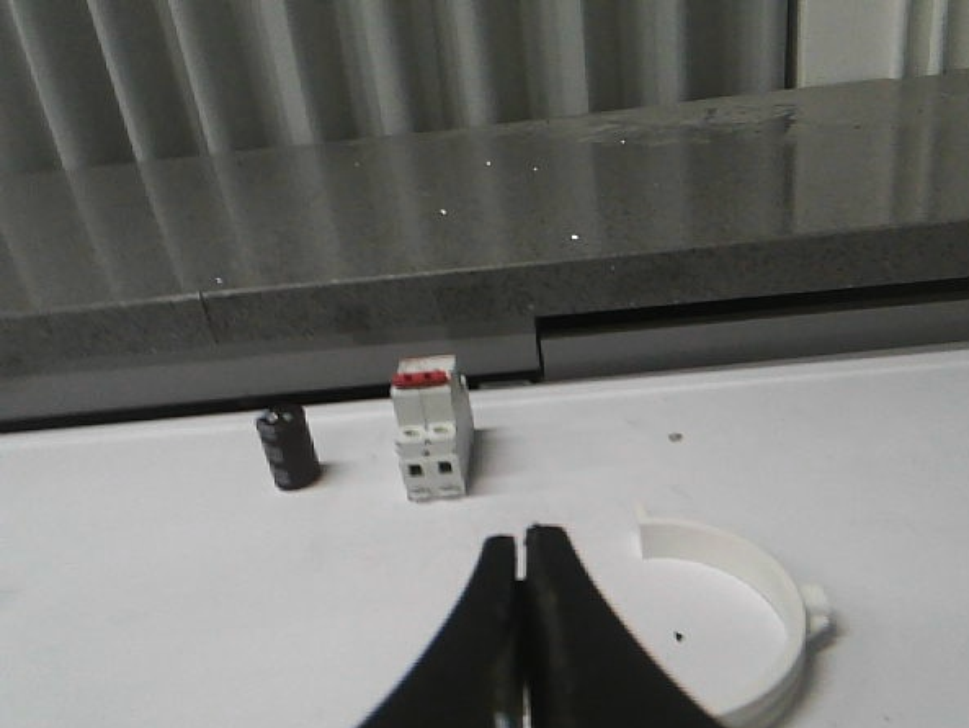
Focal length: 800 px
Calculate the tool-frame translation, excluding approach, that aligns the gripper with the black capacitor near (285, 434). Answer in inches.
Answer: 5.8in left / 5.3in down
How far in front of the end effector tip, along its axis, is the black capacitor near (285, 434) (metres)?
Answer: 0.346m
